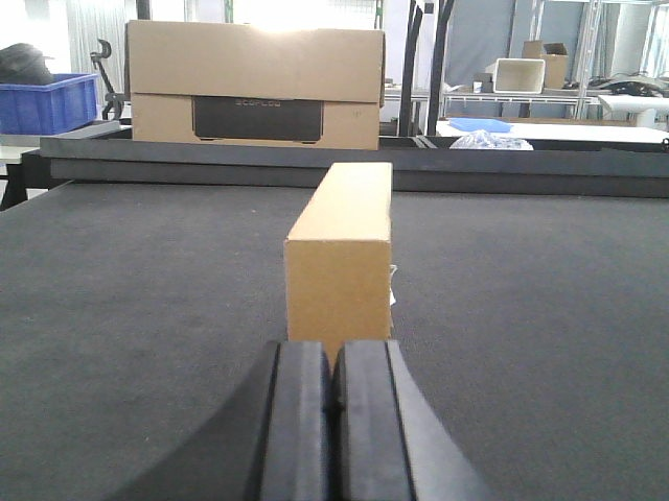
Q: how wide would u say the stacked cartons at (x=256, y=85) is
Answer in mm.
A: 213 millimetres.
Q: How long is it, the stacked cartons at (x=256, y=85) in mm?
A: 490 millimetres.
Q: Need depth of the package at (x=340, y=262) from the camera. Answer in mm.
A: 261 millimetres.
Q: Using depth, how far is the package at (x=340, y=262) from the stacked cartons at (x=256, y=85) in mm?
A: 771 millimetres.
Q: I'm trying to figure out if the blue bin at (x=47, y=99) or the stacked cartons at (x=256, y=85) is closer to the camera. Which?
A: The stacked cartons.
